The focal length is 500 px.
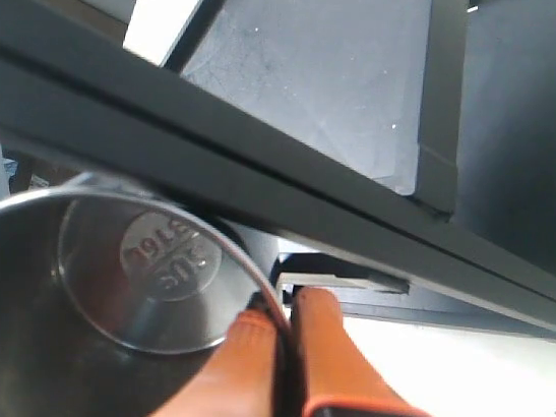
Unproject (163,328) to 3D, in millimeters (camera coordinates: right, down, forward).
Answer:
(-36, 38, 161)

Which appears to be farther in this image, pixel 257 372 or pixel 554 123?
pixel 554 123

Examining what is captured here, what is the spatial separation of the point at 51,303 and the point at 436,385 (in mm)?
237

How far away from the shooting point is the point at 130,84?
97mm

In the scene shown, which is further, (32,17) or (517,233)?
(517,233)

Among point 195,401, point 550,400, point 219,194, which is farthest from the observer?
point 550,400

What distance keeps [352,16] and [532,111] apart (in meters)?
0.150

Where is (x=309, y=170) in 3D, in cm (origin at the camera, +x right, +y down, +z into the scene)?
(0.8, -0.9, 12.1)

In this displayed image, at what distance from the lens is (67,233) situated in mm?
146

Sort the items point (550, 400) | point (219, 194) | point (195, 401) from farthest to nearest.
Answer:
point (550, 400) → point (219, 194) → point (195, 401)

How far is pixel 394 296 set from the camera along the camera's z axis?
333 millimetres

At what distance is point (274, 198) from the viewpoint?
0.383ft

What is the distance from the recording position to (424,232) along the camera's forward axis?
0.484ft

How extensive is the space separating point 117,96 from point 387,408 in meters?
0.071

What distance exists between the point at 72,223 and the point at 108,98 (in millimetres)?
62

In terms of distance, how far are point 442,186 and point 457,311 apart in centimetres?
17.0

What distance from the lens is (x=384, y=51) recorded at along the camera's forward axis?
17.4 cm

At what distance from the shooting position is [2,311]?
0.441 ft

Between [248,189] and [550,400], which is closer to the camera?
[248,189]

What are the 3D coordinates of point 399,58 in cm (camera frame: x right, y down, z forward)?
(4.1, -5.1, 16.7)

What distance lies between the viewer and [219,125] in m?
0.107

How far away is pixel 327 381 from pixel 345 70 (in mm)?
137

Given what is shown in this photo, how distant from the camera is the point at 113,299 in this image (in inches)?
6.17
